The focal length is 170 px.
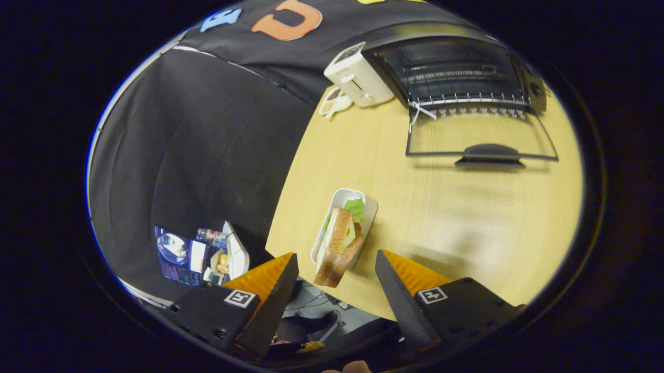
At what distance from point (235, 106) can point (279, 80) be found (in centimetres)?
29.4

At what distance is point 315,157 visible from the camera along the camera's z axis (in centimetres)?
52.3

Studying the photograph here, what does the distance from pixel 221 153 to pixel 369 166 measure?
77.4 cm

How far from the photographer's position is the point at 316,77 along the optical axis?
0.66 meters

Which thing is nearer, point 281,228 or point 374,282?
point 374,282

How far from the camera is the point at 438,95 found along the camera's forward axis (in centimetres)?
22.2

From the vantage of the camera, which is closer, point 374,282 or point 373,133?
point 374,282

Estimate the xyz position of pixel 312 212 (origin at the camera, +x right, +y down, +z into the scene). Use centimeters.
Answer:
(-6.2, 6.8, 42.2)

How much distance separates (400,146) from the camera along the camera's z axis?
32.7 cm

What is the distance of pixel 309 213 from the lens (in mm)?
427

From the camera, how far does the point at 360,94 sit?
1.122 feet

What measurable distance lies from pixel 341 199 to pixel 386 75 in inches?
11.38

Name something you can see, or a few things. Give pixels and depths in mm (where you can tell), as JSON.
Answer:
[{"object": "boxy black toaster oven", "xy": [451, 70]}, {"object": "pale wooden table", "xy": [456, 218], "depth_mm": 201}, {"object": "layered sandwich", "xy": [339, 243], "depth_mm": 167}, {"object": "white toaster", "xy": [358, 75], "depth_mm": 281}]

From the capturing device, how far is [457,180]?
0.22m

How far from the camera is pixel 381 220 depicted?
0.29 m

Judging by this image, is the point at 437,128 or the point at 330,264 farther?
the point at 437,128

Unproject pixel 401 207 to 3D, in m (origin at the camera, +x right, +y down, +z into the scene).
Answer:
(0.113, 0.037, 0.275)

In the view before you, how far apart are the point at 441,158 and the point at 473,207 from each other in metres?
0.12
